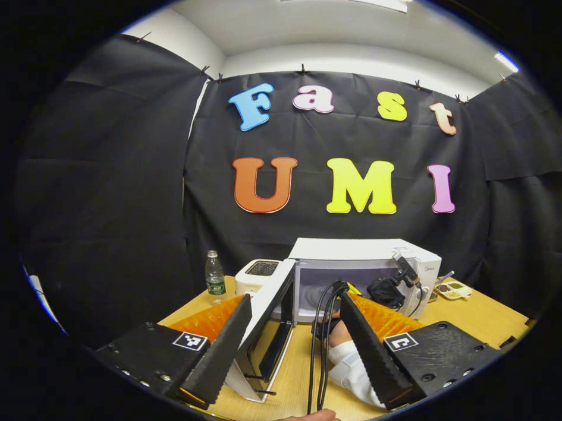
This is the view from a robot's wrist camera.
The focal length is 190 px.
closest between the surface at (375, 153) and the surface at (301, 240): the surface at (301, 240)
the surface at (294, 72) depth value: 32.3 in
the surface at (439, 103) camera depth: 26.6 in
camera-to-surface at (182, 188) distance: 32.0 in
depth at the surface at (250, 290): 17.0 in
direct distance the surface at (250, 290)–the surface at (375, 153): 31.9 in
